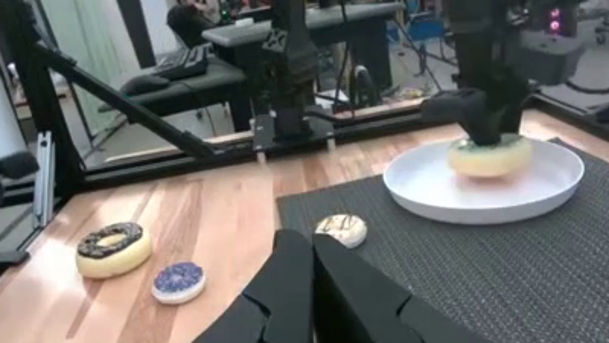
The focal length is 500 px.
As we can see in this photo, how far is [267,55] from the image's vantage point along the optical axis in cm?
70.5

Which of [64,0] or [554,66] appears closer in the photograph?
[554,66]

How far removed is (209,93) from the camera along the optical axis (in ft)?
4.161

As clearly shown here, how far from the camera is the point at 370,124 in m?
0.791

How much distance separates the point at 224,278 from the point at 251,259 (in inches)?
1.38

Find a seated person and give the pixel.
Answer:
(188,14)

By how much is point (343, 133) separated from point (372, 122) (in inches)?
2.13

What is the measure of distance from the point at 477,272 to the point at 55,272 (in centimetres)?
42.7

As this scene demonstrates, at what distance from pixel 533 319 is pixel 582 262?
3.22 inches

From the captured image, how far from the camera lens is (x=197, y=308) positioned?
415mm

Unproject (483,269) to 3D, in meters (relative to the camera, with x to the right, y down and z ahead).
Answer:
(0.140, 0.077, 0.404)

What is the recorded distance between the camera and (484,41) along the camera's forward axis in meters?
0.486

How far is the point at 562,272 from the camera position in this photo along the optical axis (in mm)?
387

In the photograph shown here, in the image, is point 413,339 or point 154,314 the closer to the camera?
point 413,339

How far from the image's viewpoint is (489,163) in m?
0.515

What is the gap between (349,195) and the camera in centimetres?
58.1

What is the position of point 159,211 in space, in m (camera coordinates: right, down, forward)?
(-0.190, 0.052, 0.635)

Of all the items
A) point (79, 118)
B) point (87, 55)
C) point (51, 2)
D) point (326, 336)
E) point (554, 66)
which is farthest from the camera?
point (87, 55)
